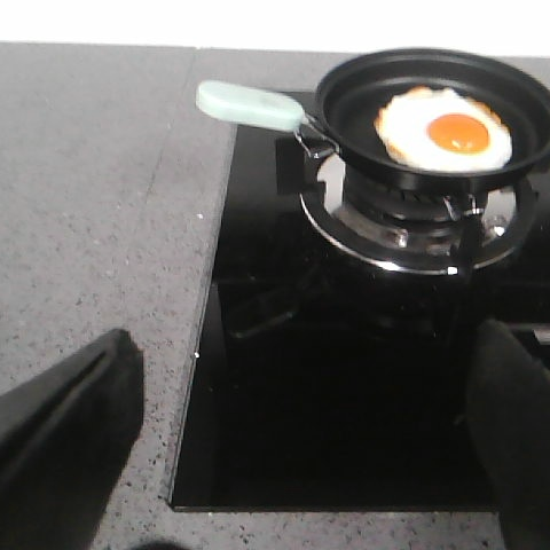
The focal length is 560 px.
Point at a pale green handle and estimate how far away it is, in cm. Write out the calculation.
Pixel: (227, 102)
Opposite edges: (197, 96), (305, 117)
Size in pixels = √((305 − 197)² + (117 − 96)²) = 110 px
Real size ≈ 6.5 cm
Distance = focal length × real size / size in pixels = 560 × 6.5 / 110 = 33.1 cm
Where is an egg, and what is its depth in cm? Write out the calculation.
Pixel: (441, 131)
Opposite edges: (376, 129), (507, 129)
Size in pixels = 507 − 376 = 131 px
Real size ≈ 8.9 cm
Distance = focal length × real size / size in pixels = 560 × 8.9 / 131 = 38.0 cm
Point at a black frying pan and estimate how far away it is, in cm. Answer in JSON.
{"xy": [362, 85], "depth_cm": 43.0}
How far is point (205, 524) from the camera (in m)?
0.264
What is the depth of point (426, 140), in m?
0.368
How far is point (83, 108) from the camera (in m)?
0.532
